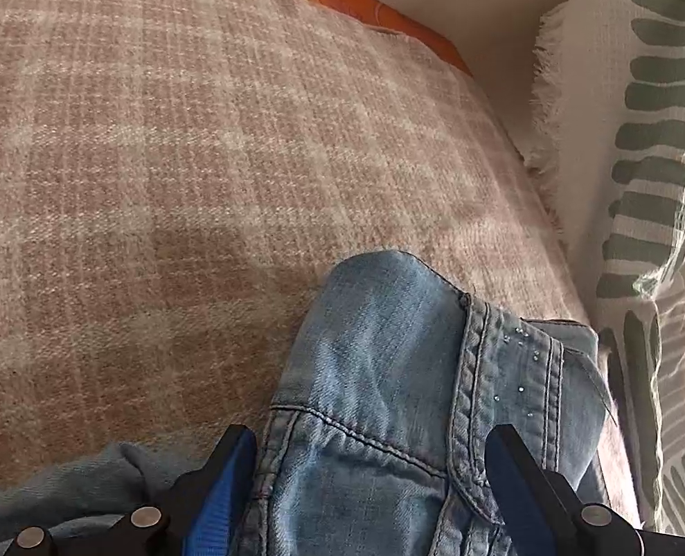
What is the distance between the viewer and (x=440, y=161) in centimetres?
30.8

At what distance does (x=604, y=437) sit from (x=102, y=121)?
445mm

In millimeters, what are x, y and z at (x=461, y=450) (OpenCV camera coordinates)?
(48, 69, 157)

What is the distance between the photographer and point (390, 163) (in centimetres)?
26.4

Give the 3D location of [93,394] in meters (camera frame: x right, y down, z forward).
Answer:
(-0.080, 0.035, 0.115)

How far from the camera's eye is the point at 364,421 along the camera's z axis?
14.0cm

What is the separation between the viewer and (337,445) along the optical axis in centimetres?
13.2

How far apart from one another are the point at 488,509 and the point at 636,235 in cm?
38.1

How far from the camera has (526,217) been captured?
0.375m

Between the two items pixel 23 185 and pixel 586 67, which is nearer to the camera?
pixel 23 185

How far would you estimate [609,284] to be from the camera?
15.59 inches

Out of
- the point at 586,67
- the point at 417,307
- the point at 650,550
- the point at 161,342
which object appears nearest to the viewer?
the point at 650,550

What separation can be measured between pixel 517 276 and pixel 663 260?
21.5 centimetres

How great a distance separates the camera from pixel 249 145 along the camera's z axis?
0.197m

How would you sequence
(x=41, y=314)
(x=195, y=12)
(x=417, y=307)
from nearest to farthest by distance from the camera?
1. (x=41, y=314)
2. (x=417, y=307)
3. (x=195, y=12)

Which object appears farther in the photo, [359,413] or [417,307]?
[417,307]

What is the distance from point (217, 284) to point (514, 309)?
0.718ft

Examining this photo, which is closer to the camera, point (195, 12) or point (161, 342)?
point (161, 342)

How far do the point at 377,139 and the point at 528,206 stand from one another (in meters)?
0.204

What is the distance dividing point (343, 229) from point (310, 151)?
4.8cm

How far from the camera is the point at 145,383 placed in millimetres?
128

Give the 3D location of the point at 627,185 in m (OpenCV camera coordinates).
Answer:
(0.316, -0.112, 0.392)

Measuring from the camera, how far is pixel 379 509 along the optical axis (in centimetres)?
13.3
